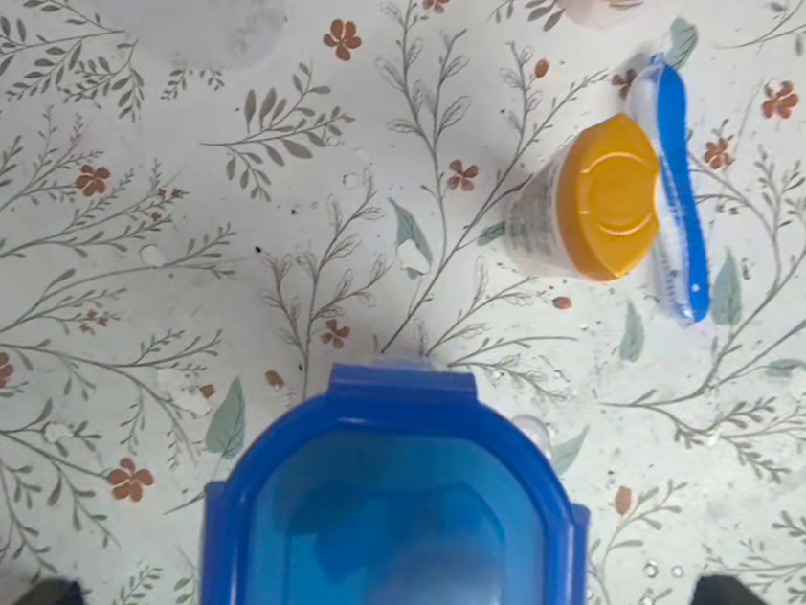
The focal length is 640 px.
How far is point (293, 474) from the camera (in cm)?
14.0
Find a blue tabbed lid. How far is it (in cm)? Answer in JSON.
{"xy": [395, 524], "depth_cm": 13.8}
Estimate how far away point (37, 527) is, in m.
0.285
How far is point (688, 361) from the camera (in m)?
0.278
